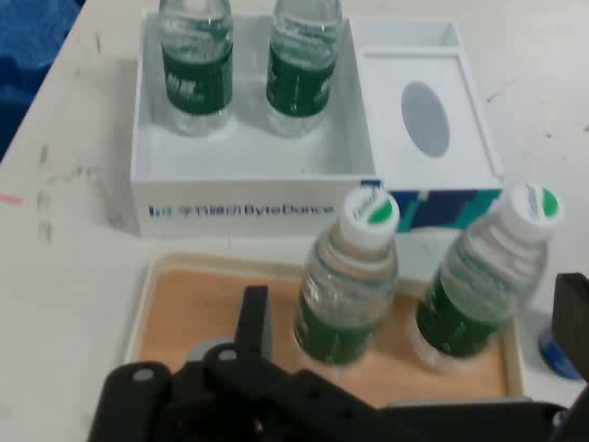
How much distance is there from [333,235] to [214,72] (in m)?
0.24

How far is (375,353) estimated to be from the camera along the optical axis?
53.2cm

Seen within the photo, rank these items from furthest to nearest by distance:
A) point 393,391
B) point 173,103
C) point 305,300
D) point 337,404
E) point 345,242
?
point 173,103 > point 393,391 > point 305,300 > point 345,242 > point 337,404

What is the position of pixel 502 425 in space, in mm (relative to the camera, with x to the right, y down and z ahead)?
(36, 35, 111)

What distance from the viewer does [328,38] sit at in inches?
20.57

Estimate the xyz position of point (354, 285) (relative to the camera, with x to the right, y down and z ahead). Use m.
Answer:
(0.036, 0.040, 0.392)

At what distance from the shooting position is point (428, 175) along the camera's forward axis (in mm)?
547

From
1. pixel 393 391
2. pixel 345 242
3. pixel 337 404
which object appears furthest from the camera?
pixel 393 391

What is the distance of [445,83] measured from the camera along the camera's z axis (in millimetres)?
588

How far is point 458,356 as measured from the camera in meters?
0.50

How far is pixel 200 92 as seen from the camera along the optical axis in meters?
0.57

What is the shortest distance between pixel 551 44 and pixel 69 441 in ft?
2.22

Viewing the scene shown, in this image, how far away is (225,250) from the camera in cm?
57.5

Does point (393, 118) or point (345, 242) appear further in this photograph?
point (393, 118)

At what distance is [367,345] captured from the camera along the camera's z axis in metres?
0.47

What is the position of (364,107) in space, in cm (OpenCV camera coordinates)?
(6.2, -10.0, 56.4)

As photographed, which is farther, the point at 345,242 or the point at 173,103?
the point at 173,103

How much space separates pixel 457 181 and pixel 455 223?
60mm

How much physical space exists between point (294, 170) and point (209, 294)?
14.8cm

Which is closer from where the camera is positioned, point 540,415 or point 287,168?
point 540,415

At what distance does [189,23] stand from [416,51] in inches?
8.14

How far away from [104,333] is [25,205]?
0.482 feet

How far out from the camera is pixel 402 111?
1.872ft
